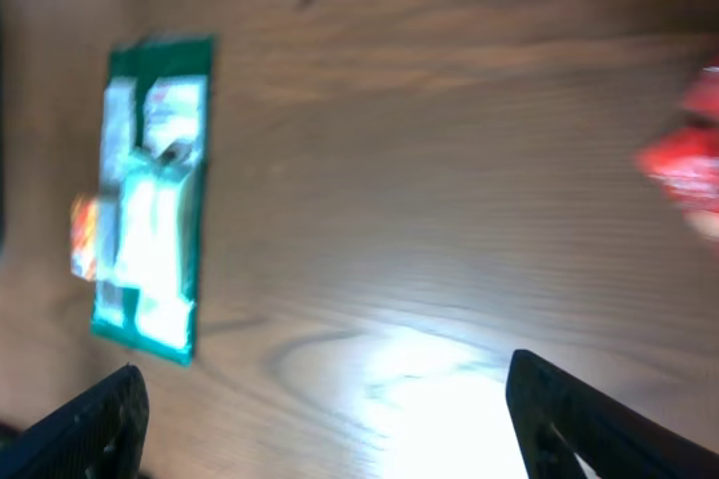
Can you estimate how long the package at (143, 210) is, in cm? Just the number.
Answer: 30.0
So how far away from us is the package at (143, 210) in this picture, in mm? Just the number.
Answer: 377
